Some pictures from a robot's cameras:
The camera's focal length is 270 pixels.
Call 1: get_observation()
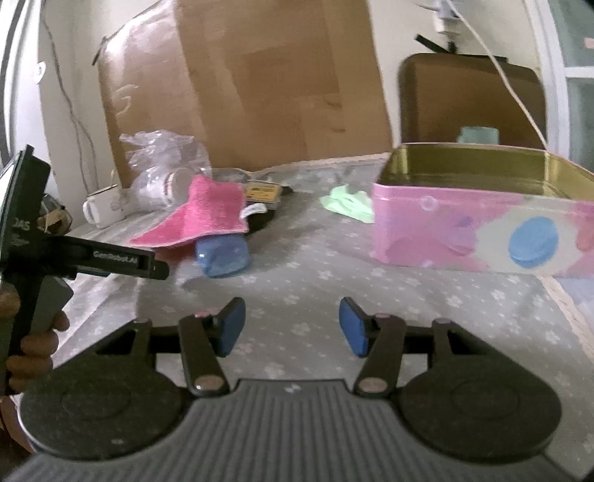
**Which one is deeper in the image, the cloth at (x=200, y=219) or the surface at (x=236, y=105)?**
surface at (x=236, y=105)

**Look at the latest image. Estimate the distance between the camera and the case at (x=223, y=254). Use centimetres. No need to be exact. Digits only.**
25

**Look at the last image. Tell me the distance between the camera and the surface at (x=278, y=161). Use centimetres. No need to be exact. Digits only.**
57

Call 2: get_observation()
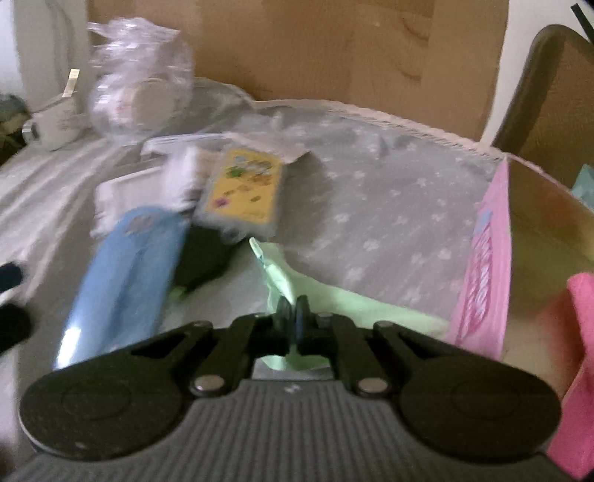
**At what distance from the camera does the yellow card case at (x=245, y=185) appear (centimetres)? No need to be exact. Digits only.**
19

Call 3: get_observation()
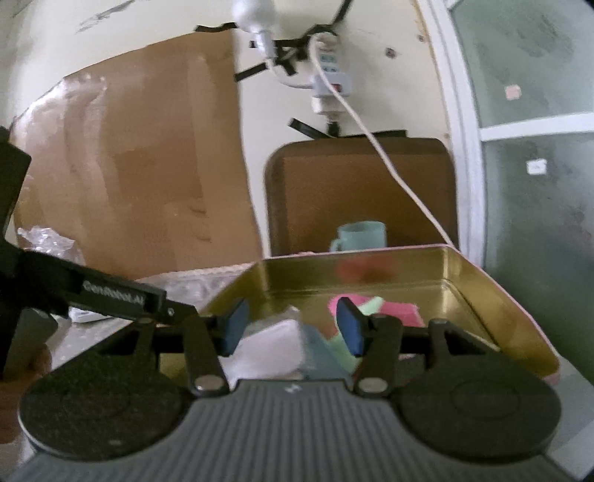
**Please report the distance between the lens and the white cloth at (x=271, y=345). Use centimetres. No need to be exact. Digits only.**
21

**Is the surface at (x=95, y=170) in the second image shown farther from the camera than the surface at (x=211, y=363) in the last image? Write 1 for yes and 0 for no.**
1

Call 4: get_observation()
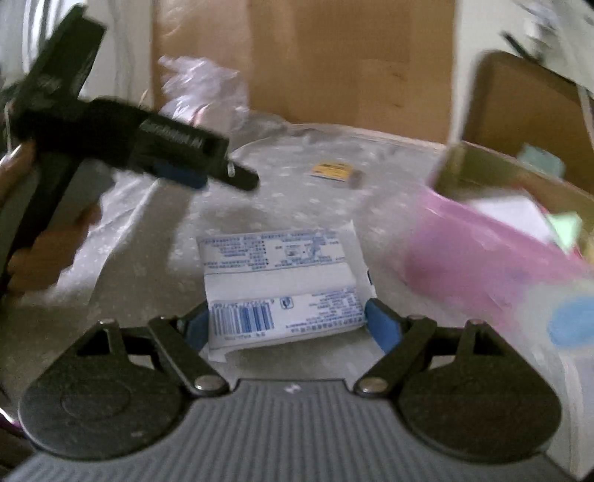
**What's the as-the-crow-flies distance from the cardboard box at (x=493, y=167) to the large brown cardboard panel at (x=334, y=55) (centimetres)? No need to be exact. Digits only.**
32

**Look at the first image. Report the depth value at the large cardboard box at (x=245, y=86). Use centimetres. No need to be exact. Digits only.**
50

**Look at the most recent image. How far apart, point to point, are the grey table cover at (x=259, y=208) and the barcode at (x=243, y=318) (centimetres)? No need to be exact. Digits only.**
16

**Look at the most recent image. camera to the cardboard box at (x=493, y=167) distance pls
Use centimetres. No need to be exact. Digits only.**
31

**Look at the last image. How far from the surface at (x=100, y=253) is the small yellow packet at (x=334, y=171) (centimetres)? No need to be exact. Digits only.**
27

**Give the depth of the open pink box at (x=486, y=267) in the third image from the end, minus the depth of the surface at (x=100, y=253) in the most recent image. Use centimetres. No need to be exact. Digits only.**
-6

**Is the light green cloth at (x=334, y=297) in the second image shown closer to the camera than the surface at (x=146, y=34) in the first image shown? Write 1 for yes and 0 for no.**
1

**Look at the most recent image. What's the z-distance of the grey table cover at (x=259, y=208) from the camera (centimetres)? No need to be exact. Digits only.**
26

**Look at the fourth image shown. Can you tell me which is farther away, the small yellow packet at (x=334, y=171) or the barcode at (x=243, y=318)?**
small yellow packet

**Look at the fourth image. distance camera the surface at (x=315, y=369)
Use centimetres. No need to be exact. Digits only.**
13

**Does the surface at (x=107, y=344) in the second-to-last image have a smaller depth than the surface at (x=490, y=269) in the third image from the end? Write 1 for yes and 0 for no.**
1

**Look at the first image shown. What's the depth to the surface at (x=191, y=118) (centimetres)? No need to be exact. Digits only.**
56

